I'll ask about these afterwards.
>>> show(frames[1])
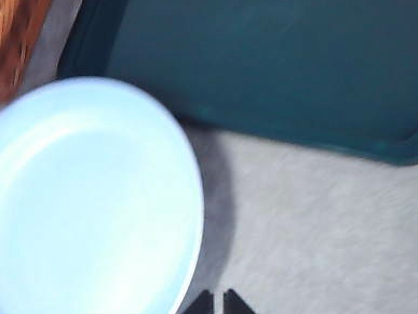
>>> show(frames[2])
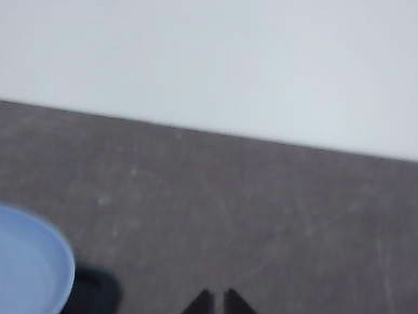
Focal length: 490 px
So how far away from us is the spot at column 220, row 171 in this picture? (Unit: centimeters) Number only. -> 62.0
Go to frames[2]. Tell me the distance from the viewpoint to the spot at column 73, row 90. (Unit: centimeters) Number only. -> 75.4
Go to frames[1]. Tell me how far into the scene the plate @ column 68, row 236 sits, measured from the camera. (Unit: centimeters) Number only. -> 32.4
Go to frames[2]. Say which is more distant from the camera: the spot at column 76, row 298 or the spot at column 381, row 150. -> spot at column 381, row 150
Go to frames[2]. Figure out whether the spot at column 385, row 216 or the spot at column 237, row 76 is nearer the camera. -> spot at column 385, row 216
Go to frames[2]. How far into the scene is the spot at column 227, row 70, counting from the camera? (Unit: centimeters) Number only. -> 72.5
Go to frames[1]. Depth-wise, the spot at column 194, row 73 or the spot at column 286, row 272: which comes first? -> spot at column 286, row 272
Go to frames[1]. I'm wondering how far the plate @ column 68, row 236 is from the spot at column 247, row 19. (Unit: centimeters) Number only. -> 18.6
